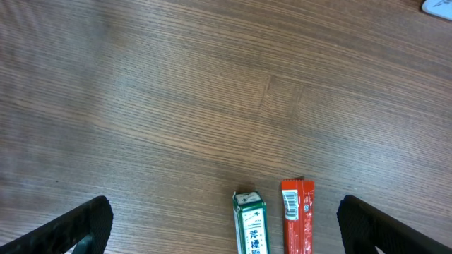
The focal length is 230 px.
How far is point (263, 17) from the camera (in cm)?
23.0
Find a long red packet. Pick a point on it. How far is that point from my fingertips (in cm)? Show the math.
Where the fingertips would meet: pixel (224, 208), depth ≈ 9.5 cm
Long red packet: pixel (297, 189), depth ≈ 24.7 cm
Forward = object depth - fingertip depth = 24.7 - 9.5 = 15.2 cm
Right of the fingertips ≈ 7.8 cm
Down from the fingertips ≈ 3.3 cm
Distance = sqrt(forward^2 + right^2 + down^2) = sqrt(15.2^2 + 7.8^2 + 3.3^2) = 17.4 cm
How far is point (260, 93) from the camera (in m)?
0.24
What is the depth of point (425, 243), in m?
0.06
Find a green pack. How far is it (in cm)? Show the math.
Position in the image: (248, 204)
Opposite edges: (235, 224), (266, 221)
Size in the image = sqrt((266 - 235)^2 + (224 - 221)^2) = 31 px
Actual size ≈ 3.1 cm
Depth = focal length * actual size / size in the image = 230 * 3.1 / 31 = 23.0 cm
